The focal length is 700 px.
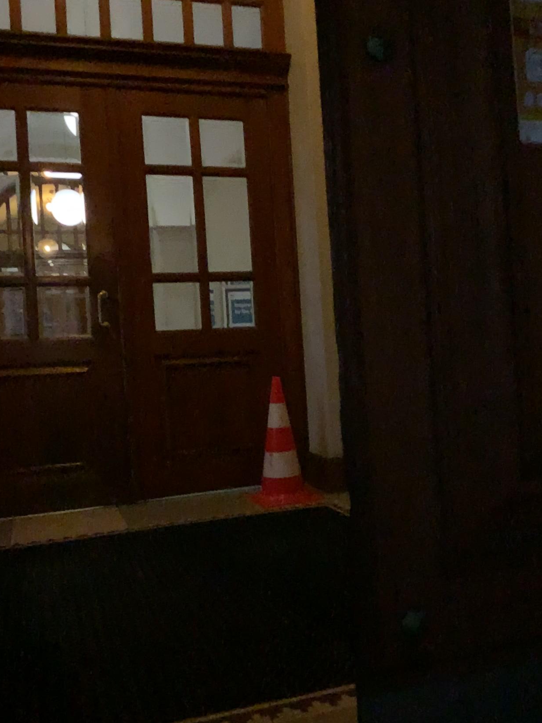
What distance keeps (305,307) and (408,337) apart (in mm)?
3277

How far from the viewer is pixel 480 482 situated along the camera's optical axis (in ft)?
4.50

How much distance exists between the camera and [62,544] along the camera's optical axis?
345cm

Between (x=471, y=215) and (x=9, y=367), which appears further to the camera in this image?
(x=9, y=367)

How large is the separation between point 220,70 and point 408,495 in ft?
12.8

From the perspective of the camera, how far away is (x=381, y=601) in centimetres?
129

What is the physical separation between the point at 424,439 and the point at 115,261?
3.37 metres

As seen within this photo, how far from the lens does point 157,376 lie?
4463 millimetres

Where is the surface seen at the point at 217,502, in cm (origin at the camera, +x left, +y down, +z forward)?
(33, 86, 429)

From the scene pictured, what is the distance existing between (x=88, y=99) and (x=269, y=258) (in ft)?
4.99

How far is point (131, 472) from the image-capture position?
4.39 metres

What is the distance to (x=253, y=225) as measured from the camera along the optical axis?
4735mm

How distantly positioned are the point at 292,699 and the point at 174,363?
2927 millimetres

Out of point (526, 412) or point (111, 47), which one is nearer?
point (526, 412)

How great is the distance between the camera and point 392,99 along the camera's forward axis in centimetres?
133

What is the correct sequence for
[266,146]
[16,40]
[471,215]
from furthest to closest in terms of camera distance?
[266,146] > [16,40] > [471,215]

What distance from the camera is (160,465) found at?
445 centimetres

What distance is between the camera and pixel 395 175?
1.34m

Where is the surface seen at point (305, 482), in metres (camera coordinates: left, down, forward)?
(-0.23, 0.80, 4.64)

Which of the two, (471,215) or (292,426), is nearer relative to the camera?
(471,215)

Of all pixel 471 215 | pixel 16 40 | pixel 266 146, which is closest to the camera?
pixel 471 215

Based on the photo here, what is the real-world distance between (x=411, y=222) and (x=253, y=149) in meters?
3.60

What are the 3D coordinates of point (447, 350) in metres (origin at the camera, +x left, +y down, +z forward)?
(-0.34, -0.02, 1.36)
